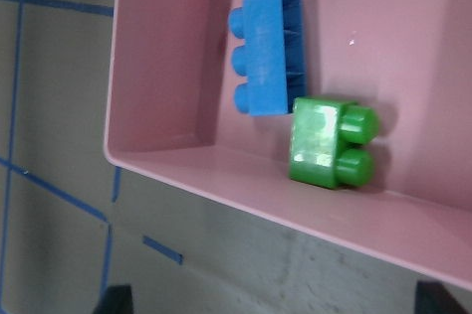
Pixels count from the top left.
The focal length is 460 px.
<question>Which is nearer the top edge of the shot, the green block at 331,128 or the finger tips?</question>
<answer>The green block at 331,128 is nearer the top of the shot than the finger tips.</answer>
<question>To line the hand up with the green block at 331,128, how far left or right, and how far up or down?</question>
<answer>55 mm right and 37 mm up, roughly.</answer>
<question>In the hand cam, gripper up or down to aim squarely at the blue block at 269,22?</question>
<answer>Up, as the camera sees it.</answer>
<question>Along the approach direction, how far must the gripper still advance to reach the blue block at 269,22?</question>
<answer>207 mm more.</answer>
